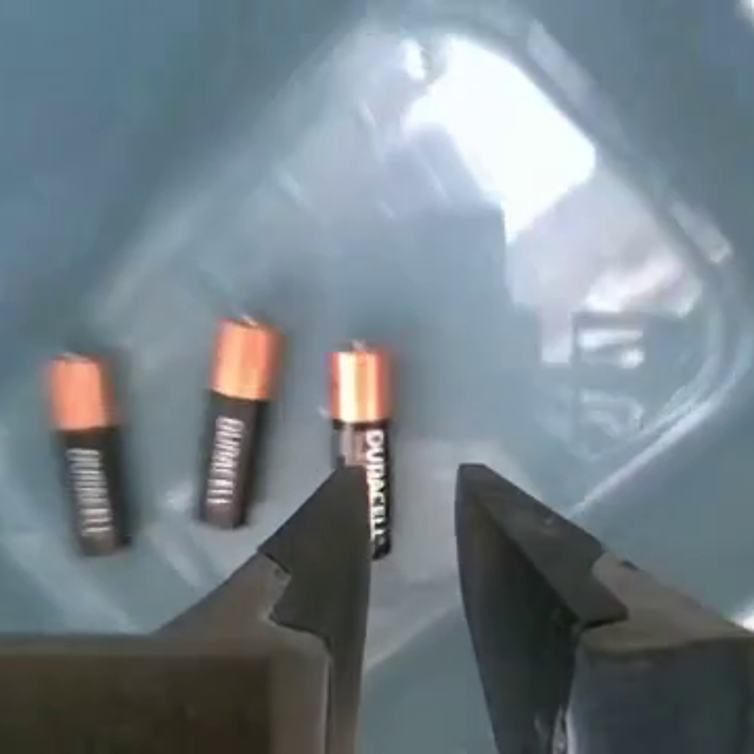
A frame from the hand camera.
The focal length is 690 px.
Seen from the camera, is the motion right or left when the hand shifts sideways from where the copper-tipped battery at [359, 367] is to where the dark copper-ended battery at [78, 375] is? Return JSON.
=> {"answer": "left"}
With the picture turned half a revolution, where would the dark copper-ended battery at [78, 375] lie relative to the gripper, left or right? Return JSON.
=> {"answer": "right"}
